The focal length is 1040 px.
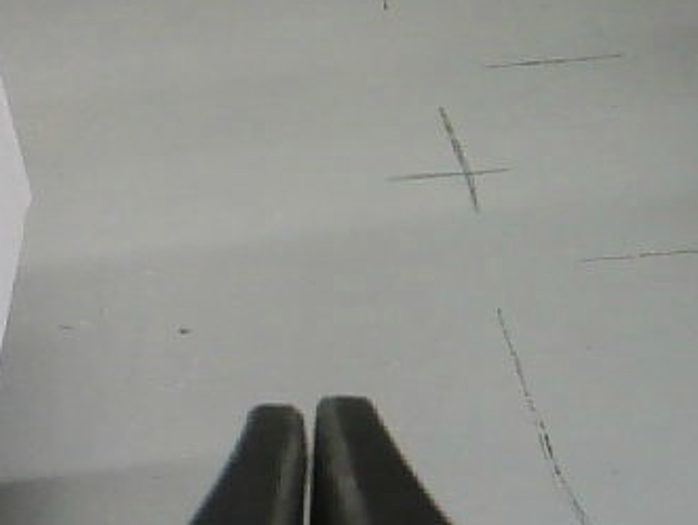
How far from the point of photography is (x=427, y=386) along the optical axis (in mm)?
1450

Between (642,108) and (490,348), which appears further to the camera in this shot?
(642,108)

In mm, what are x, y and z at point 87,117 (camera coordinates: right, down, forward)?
(-542, -300, 2122)

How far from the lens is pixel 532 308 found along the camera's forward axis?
1.576 meters

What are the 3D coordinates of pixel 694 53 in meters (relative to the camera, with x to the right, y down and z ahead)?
(0.727, -0.442, 2.223)

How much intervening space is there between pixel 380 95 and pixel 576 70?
0.416 meters

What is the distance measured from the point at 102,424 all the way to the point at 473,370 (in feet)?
1.693

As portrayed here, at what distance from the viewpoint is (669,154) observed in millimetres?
1903

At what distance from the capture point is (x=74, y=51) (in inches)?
94.04

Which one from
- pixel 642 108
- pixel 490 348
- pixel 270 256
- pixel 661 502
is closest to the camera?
pixel 661 502

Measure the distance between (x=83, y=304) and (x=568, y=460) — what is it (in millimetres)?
772

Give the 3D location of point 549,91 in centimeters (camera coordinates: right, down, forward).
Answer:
(40.4, -34.7, 212.0)

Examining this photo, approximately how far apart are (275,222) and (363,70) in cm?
58.7

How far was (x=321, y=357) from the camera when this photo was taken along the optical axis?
1505 millimetres

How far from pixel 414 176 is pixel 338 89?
37.9cm

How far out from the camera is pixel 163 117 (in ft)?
6.910

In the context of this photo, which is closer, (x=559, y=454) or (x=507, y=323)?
(x=559, y=454)

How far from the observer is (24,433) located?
1407 millimetres

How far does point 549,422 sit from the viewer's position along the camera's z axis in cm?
139.2

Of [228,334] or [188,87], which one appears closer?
[228,334]

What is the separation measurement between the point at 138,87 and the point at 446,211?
81.0 cm

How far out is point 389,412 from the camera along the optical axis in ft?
4.639

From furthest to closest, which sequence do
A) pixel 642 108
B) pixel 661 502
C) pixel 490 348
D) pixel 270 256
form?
1. pixel 642 108
2. pixel 270 256
3. pixel 490 348
4. pixel 661 502
